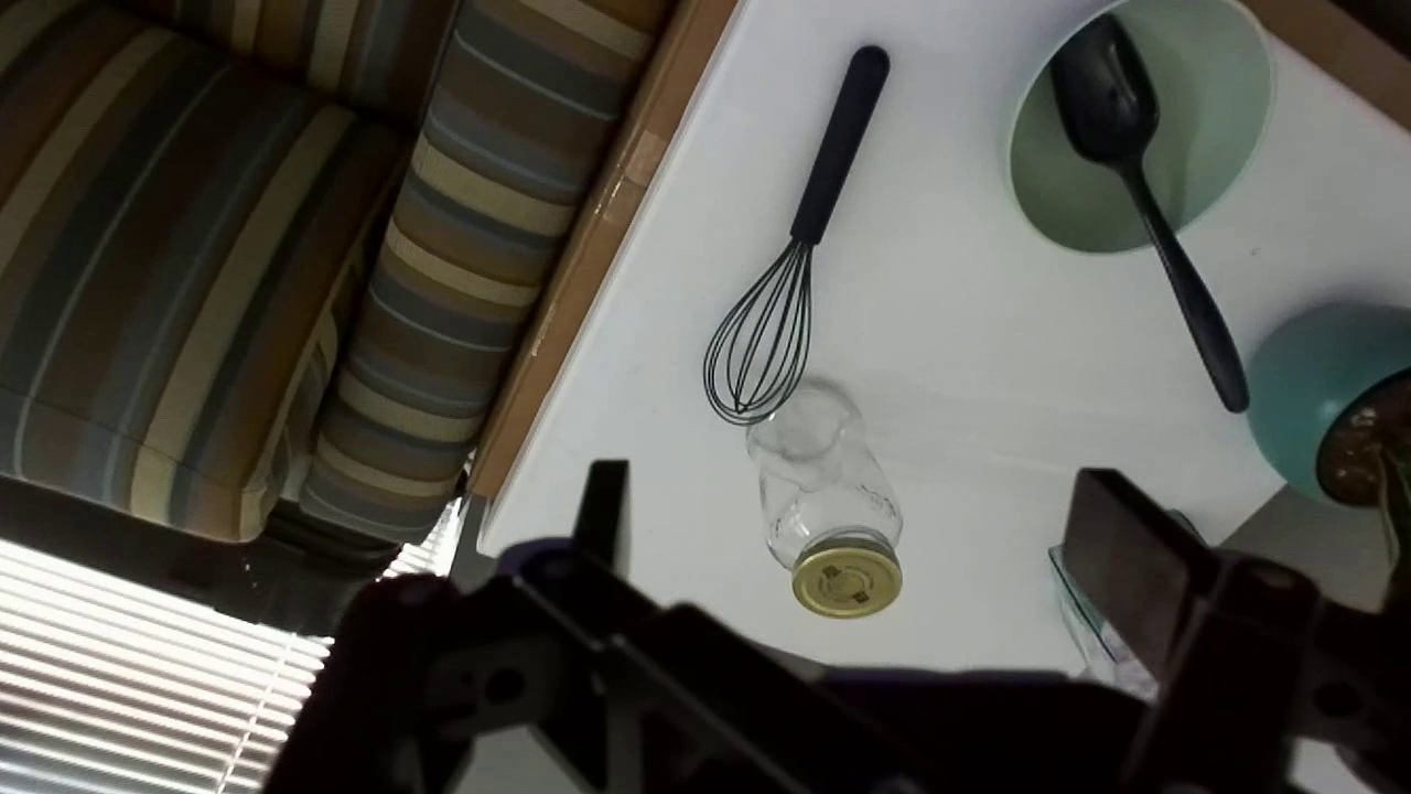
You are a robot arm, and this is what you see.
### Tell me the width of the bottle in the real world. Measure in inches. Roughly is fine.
Approximately 3 inches.

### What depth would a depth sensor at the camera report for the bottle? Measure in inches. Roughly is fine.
Maybe 20 inches.

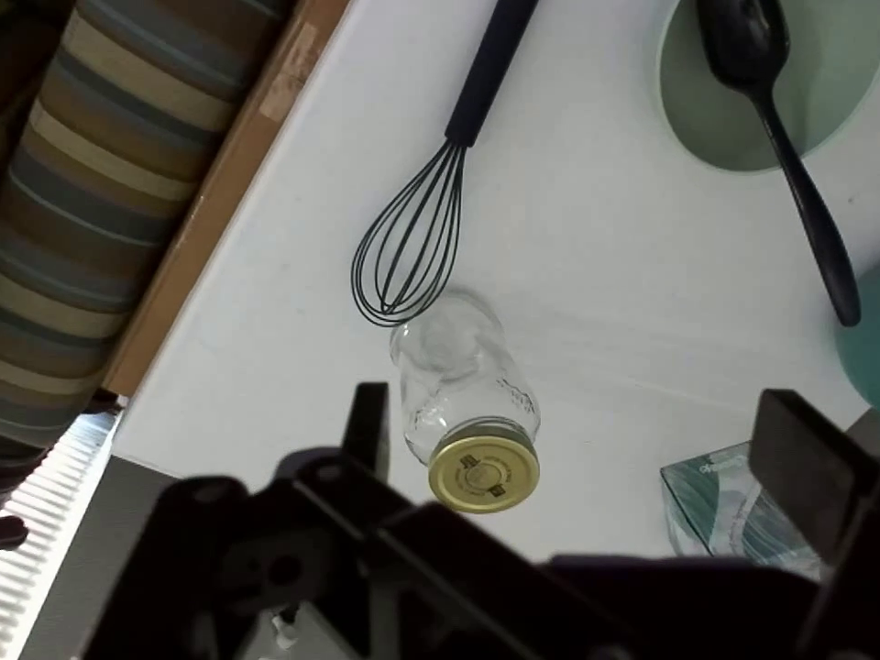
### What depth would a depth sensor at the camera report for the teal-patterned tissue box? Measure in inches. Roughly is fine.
Maybe 23 inches.

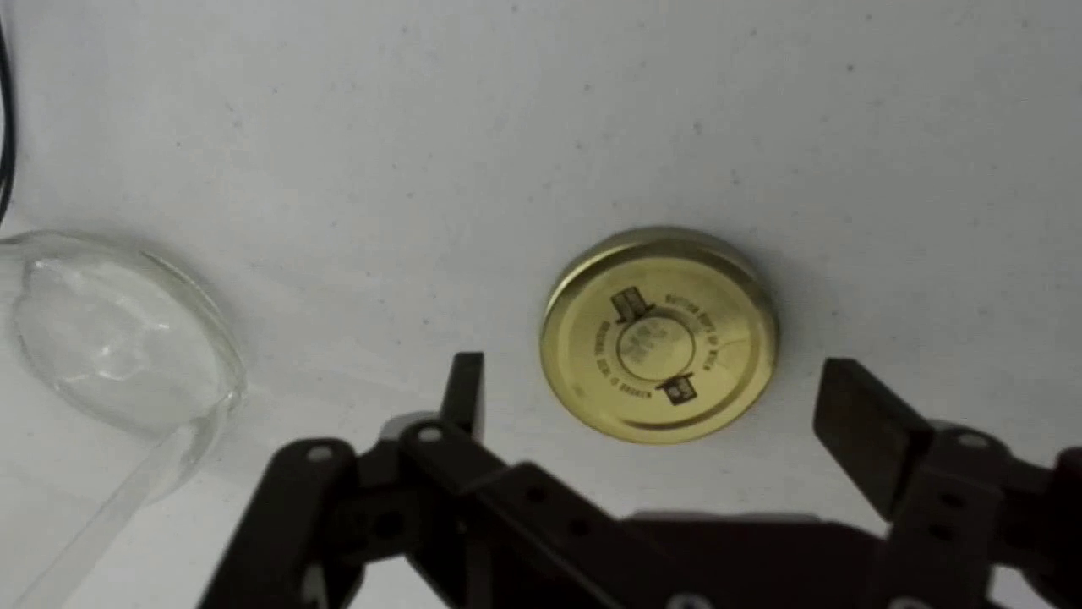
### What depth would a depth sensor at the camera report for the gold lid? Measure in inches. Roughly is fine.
Maybe 7 inches.

